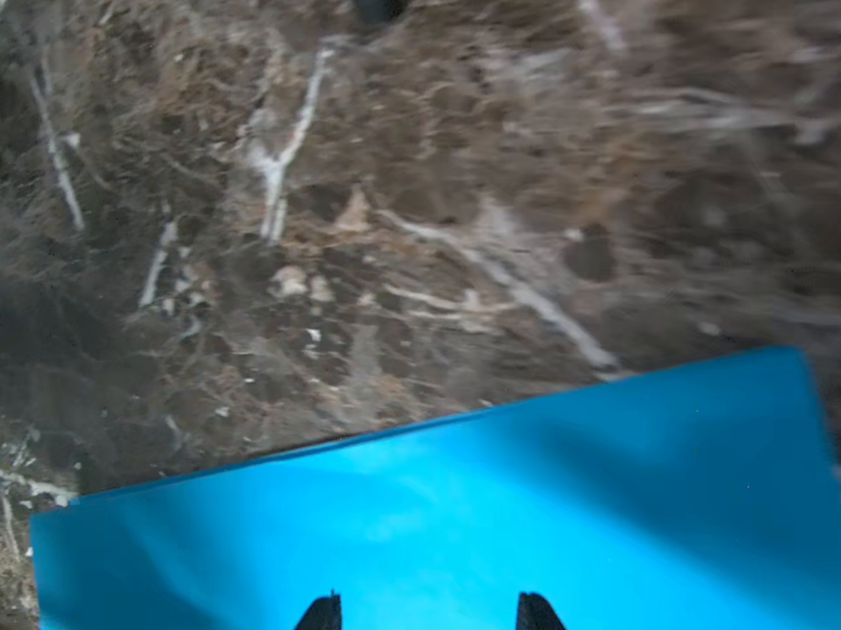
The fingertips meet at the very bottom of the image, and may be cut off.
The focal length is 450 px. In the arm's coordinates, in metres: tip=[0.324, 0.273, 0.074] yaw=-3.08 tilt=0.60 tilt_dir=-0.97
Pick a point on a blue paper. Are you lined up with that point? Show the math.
Blue paper: at (645, 497)
Spot straight below the gripper: (483, 527)
Offset right in the image ≈ 0.049 m
Offset up in the image ≈ 0.013 m
Image right, in the arm's axes = (cos(yaw), sin(yaw)) = (cos(-3.08), sin(-3.08)) = (-0.998, -0.062)
Image up, in the arm's axes = (-sin(yaw), cos(yaw)) = (0.062, -0.998)
Move = offset right × image right + offset up × image up = 0.049 × (-0.998, -0.062) + 0.013 × (0.062, -0.998) = (-0.048, -0.016) m
New position = tip + move = (0.324, 0.273) + (-0.048, -0.016) = (0.276, 0.257) m
Distance to move = √((-0.048)² + (-0.016)²) = 0.051 m
Lined up (within 0.02 m)? 0.051 ≥ 0.02, so no
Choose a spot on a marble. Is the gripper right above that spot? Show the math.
Marble: at (178, 225)
Spot straight below the gripper: (483, 527)
Offset right in the image ≈ -0.133 m
Offset up in the image ≈ 0.107 m
Image right, in the arm's axes = (cos(yaw), sin(yaw)) = (cos(-3.08), sin(-3.08)) = (-0.998, -0.062)
Image up, in the arm's axes = (-sin(yaw), cos(yaw)) = (0.062, -0.998)
Move = offset right × image right + offset up × image up = -0.133 × (-0.998, -0.062) + 0.107 × (0.062, -0.998) = (0.139, -0.099) m
New position = tip + move = (0.324, 0.273) + (0.139, -0.099) = (0.463, 0.174) m
Distance to move = √(0.139² + (-0.099)²) = 0.171 m
Lined up (within 0.02 m)? 0.171 ≥ 0.02, so no
